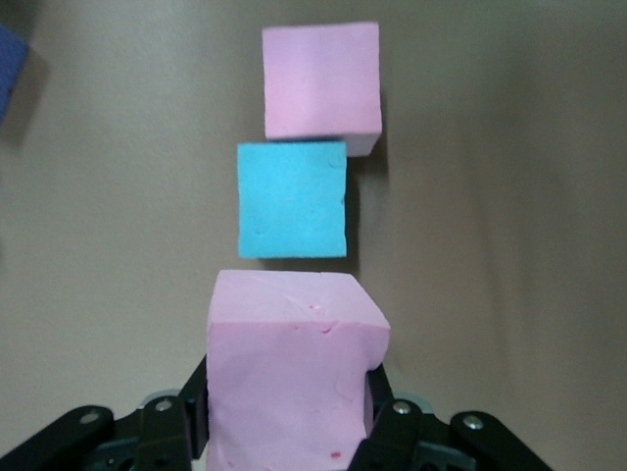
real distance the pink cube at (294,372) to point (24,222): 9.0 inches
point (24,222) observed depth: 9.8 inches
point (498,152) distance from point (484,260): 3.1 inches
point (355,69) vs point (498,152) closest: Point (355,69)
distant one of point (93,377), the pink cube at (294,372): Point (93,377)
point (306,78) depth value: 8.0 inches
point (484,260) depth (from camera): 10.8 inches
